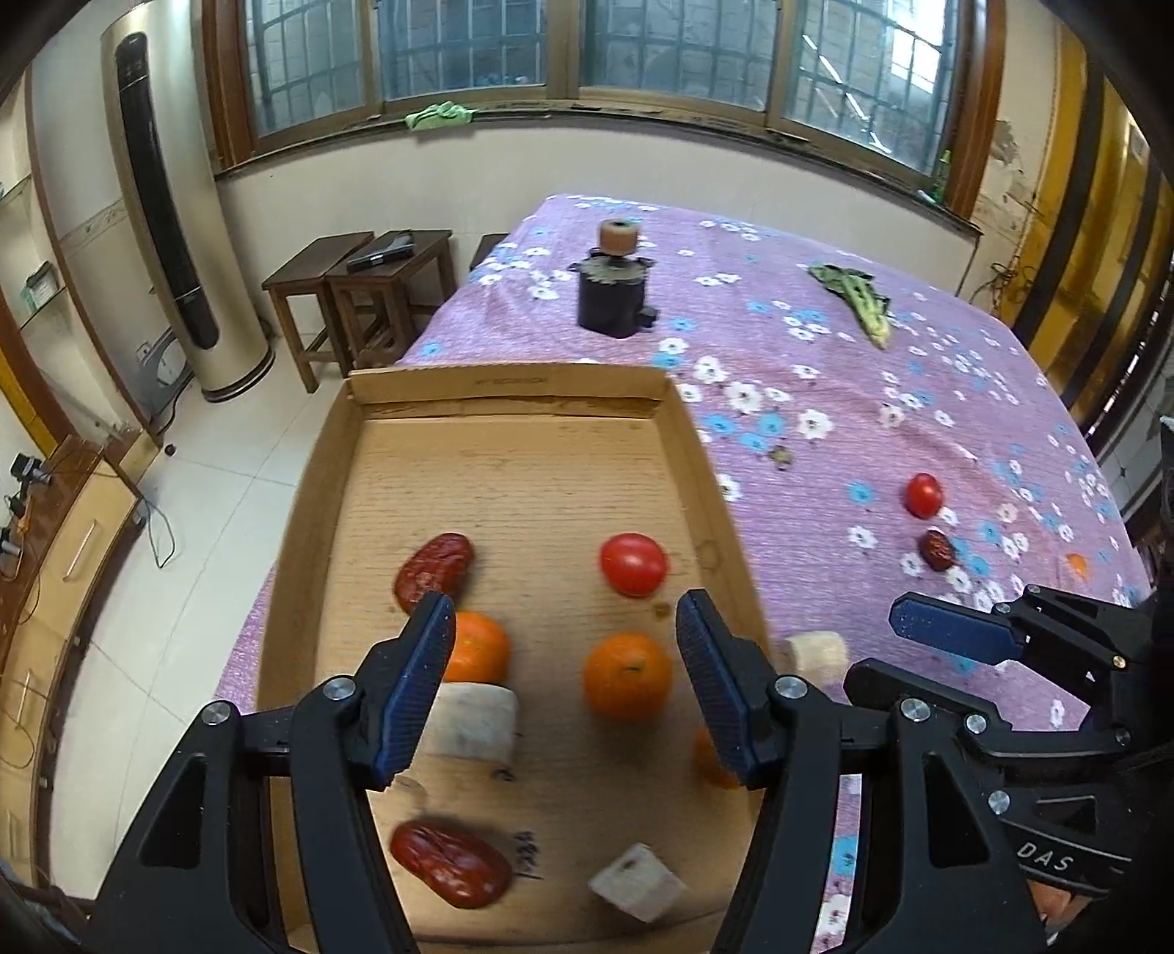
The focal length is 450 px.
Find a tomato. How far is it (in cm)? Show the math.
Location: (633, 563)
Endpoints: (605, 541), (660, 587)
Apparent size = √((660 − 605)² + (587 − 541)²) = 72 px
True size ≈ 3.3 cm
Depth = focal length × true size ÷ apparent size = 450 × 3.3 ÷ 72 = 20.6 cm
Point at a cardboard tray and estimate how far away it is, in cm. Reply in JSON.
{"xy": [507, 382], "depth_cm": 26.7}
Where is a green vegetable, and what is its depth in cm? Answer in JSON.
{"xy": [855, 298], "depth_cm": 42.3}
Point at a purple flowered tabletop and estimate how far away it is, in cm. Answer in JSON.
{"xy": [844, 353], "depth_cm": 37.2}
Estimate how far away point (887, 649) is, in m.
0.19
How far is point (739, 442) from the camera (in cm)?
29.0
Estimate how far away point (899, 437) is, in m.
0.30
